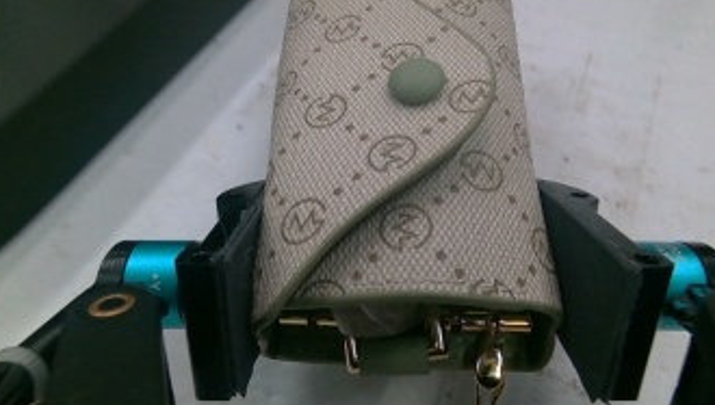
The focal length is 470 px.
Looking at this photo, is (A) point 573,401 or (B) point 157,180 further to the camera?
(B) point 157,180

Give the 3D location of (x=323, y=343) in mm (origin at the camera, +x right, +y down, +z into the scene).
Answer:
(-6, 25, 81)

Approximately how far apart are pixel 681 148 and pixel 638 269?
0.339ft

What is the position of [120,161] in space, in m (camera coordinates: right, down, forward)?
(-0.074, -0.013, 0.148)

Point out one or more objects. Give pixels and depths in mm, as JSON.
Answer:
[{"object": "round grey-green snap", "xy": [417, 83], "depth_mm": 79}, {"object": "beige key pouch", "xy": [399, 154], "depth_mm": 73}]

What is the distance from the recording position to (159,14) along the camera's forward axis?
14.7 cm

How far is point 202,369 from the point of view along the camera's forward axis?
0.224 feet

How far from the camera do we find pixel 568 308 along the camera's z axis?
0.077 m

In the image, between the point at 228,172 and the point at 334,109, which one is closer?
the point at 334,109

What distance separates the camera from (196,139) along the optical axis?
0.151 metres

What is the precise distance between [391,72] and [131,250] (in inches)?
2.08

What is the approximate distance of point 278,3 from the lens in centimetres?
18.7

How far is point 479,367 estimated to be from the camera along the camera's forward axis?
0.077m

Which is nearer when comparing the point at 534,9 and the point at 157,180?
the point at 157,180

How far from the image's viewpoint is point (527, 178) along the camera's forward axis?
0.263 ft

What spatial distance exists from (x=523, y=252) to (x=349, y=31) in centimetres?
5.4

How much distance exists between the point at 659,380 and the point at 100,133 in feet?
0.541

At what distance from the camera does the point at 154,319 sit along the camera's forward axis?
0.201 feet
